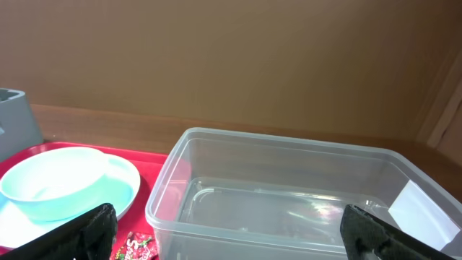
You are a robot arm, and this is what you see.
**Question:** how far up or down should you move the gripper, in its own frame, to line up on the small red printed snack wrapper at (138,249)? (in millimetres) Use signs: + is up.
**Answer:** -160

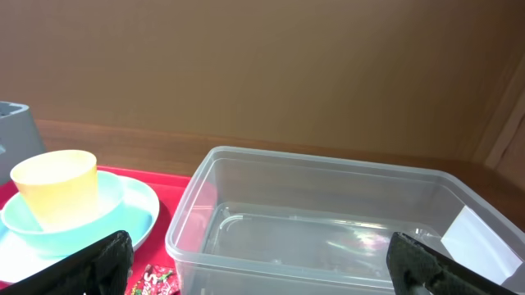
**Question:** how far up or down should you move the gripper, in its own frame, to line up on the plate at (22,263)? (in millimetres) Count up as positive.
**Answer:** -156

